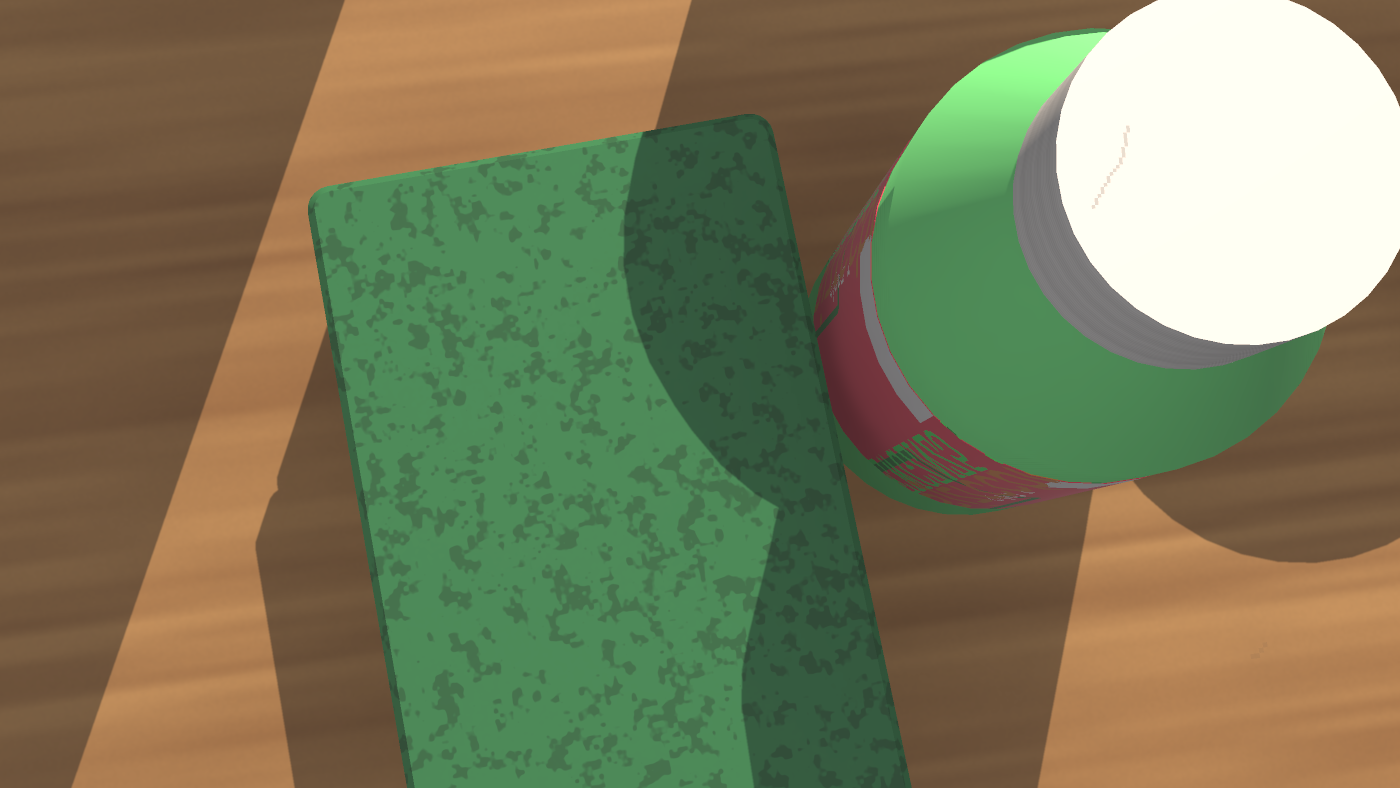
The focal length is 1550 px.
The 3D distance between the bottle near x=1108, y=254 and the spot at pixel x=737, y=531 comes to 7.2 cm.
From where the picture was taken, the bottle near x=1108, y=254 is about 12.5 cm away.
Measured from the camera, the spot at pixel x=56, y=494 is 21.1 cm away.
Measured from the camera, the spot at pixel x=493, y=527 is 18.3 cm away.
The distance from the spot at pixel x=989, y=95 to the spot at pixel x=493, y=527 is 7.6 cm.
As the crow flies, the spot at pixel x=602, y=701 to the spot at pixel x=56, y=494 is 8.5 cm.
